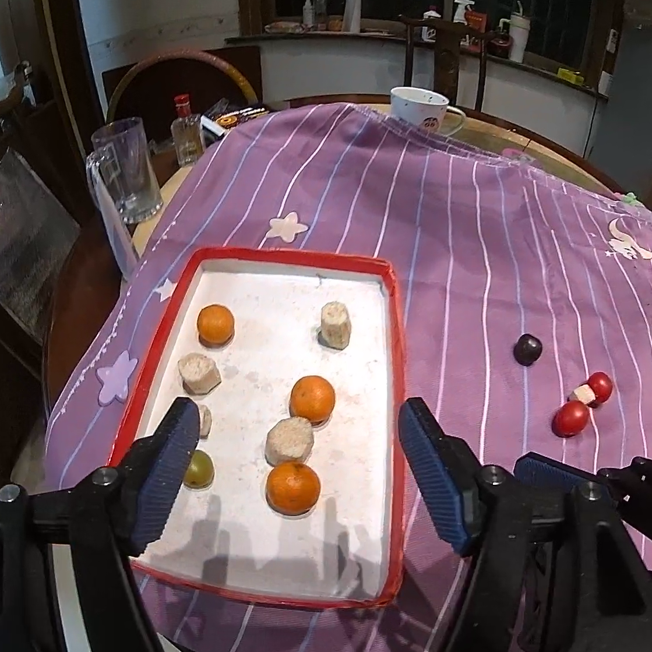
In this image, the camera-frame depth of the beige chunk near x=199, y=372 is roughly 26.7 centimeters.
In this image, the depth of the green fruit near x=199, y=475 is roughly 22.6 centimeters.
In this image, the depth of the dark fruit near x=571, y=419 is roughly 23.4 centimeters.
